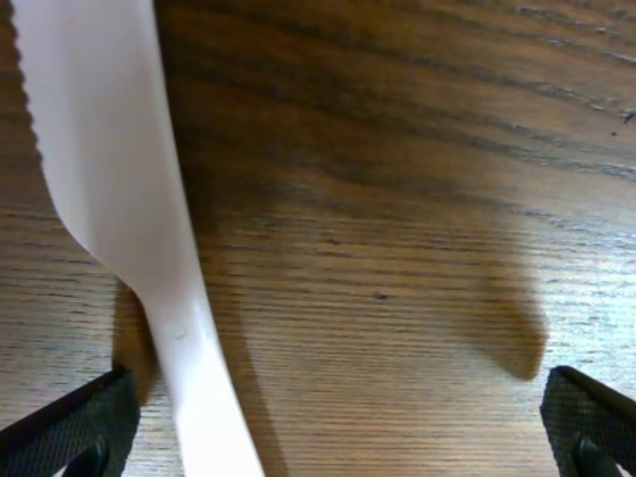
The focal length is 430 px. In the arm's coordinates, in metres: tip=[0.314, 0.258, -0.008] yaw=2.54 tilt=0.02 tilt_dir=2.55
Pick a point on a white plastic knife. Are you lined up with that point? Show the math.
White plastic knife: pixel (86, 44)
Going straight down, the gripper lands at: (338, 381)
Error right in the image: about -0.037 m
Error up in the image: about 0.070 m
Image right, in the arm's axes = (cos(yaw), sin(yaw)) = (cos(2.54), sin(2.54)) = (-0.824, 0.566)
Image up, in the arm's axes = (-sin(yaw), cos(yaw)) = (-0.566, -0.824)
Move = error right * image right + error up * image up = -0.037 * (-0.824, 0.566) + 0.070 * (-0.566, -0.824) = (-0.009, -0.079) m
New position = tip + move = (0.314, 0.258) + (-0.009, -0.079) = (0.305, 0.179) m
Length of the move = sqrt((-0.009)^2 + (-0.079)^2) = 0.080 m
Lined up (within 0.02 m)? 0.080 >= 0.02, so no
